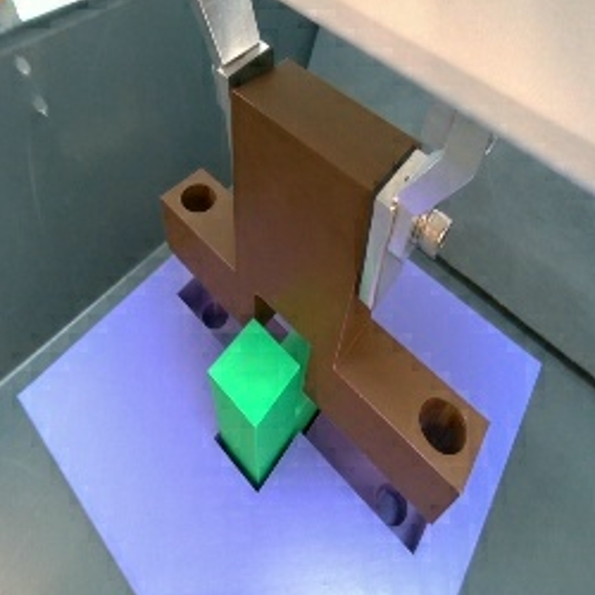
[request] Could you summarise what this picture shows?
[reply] The picture shows a gripper holding a brown block with holes above a purple board in which a green block is standing.
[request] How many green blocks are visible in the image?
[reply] There is one green block.
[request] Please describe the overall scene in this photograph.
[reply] A robotic gripper with metal fingers holds a brown, inverted T-shaped block that has a round hole in each of its two arms. Beneath it is a lilac-purple board with dark recesses, and a bright green block stands upright in the board. The surroundings are dark grey surfaces.
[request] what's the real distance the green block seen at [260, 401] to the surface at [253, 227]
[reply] 5.6 cm
